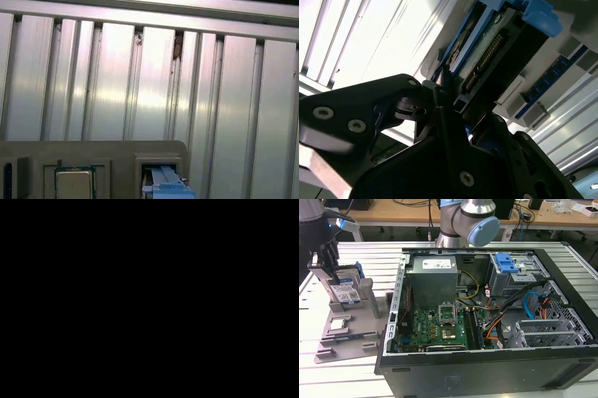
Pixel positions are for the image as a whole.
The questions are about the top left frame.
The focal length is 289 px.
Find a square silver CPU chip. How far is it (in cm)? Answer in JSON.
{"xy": [75, 187], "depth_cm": 25.7}
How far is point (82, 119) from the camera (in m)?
0.280
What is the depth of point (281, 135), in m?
0.281
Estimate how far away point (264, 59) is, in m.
0.283
